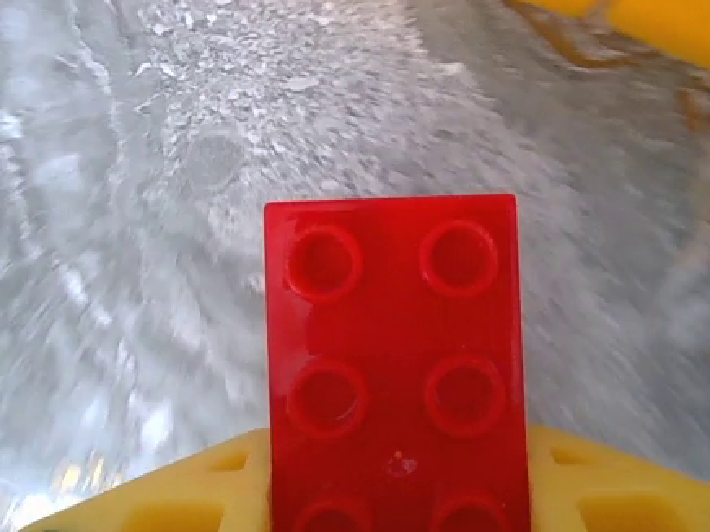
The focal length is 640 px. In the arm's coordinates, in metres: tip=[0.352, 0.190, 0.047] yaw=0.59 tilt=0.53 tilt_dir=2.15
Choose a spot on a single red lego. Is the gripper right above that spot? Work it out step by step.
Single red lego: pixel (399, 399)
Where the gripper would land: (400, 460)
Offset right in the picture ≈ 0.000 m
Offset up in the picture ≈ 0.013 m
Picture right, in the arm's axes = (cos(yaw), sin(yaw)) = (cos(0.59), sin(0.59)) = (0.831, 0.556)
Picture up, in the arm's axes = (-sin(yaw), cos(yaw)) = (-0.556, 0.831)
Move = offset right × picture right + offset up × picture up = 0.000 × (0.831, 0.556) + 0.013 × (-0.556, 0.831) = (-0.007, 0.011) m
Goal = tip + move = (0.352, 0.190) + (-0.007, 0.011) = (0.345, 0.201) m
Distance to move = √((-0.007)² + 0.011²) = 0.013 m
Lined up (within 0.02 m)? 0.013 < 0.02, so yes
